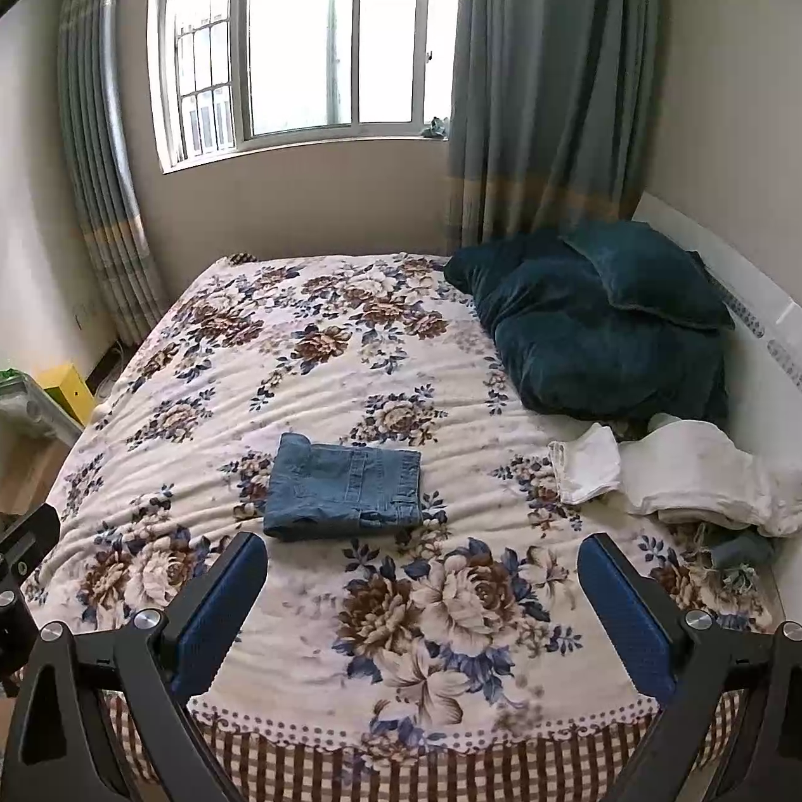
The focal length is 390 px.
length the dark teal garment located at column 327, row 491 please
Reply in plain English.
I make the dark teal garment located at column 327, row 491 about 29.6 cm.
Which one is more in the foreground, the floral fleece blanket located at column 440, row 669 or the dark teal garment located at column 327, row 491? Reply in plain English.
The closer one is the floral fleece blanket.
